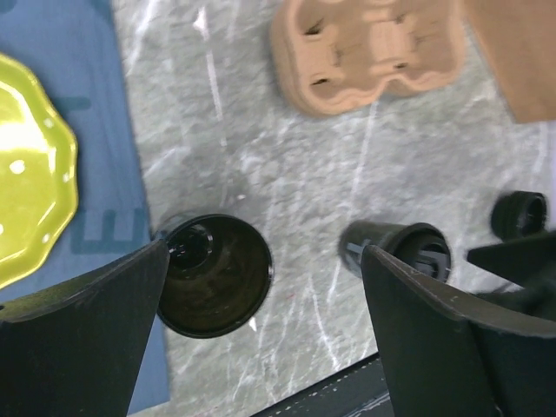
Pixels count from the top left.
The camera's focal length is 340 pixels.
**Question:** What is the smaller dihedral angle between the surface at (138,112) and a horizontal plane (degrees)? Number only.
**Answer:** 0

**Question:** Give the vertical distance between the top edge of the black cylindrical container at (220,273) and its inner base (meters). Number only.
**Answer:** 0.09

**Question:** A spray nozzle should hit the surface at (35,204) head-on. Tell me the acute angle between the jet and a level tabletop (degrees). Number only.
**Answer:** 84

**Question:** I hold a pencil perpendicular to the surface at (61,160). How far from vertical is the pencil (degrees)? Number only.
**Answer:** 31

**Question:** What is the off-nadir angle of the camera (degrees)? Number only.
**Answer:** 28

